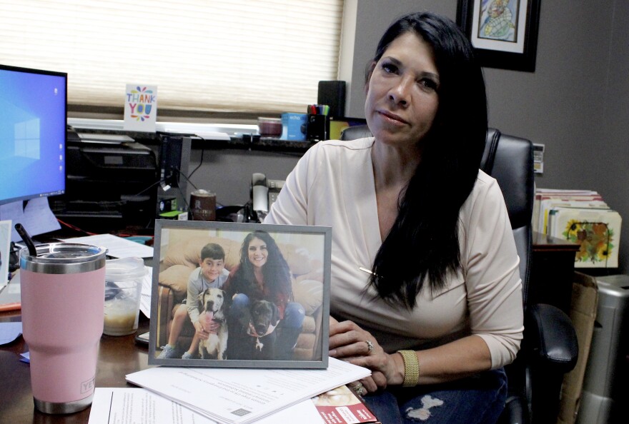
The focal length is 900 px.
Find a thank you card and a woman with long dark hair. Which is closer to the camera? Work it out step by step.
Thank you card: pixel (141, 108), depth ≈ 260.3 cm
Woman with long dark hair: pixel (417, 235), depth ≈ 166.7 cm
Comparison: 166.7 < 260.3
Answer: woman with long dark hair
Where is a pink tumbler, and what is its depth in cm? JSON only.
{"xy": [63, 322], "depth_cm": 109.9}
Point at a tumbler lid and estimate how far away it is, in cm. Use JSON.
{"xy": [63, 258], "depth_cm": 111.8}
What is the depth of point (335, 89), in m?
2.818
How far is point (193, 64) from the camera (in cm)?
284.7
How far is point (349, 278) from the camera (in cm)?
165.4
